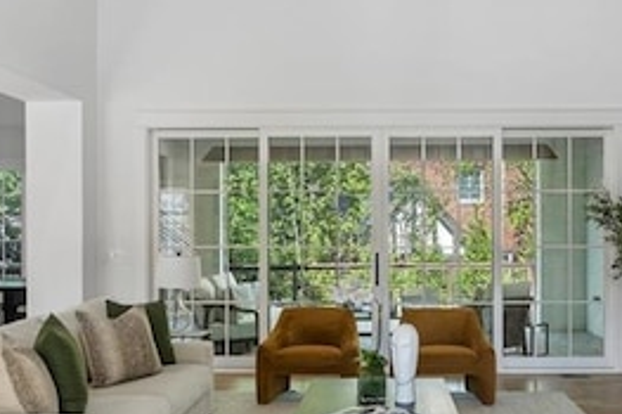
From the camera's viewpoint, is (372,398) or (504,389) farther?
(504,389)

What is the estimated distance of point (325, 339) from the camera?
20.9 feet

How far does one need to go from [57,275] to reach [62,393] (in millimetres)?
3512

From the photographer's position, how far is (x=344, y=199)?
733 centimetres

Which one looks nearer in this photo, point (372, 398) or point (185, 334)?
point (372, 398)

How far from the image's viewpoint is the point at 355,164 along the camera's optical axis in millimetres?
7315

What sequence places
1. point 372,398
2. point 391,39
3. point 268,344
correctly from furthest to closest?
point 391,39 > point 268,344 > point 372,398

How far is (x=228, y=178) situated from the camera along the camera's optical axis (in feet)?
24.6

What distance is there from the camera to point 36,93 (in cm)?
676

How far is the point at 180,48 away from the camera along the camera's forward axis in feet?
24.3

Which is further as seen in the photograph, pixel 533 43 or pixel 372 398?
pixel 533 43

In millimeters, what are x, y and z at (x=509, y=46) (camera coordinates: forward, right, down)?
(7103, 1713, -1380)

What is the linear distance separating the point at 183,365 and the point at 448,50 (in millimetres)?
3593

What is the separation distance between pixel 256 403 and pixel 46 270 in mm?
2298

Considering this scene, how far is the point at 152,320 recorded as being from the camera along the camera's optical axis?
17.5 feet

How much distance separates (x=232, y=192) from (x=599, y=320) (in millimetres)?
3413

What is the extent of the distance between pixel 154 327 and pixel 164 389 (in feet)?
2.67

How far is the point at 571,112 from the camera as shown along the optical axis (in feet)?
23.1

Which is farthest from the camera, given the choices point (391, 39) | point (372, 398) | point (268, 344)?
point (391, 39)

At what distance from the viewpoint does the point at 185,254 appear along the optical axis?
733 cm

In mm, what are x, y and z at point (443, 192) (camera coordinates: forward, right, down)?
(7243, 1165, -123)

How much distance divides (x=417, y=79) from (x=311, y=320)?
2306 mm

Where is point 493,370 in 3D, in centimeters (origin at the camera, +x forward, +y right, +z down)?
(584, 130, 116)
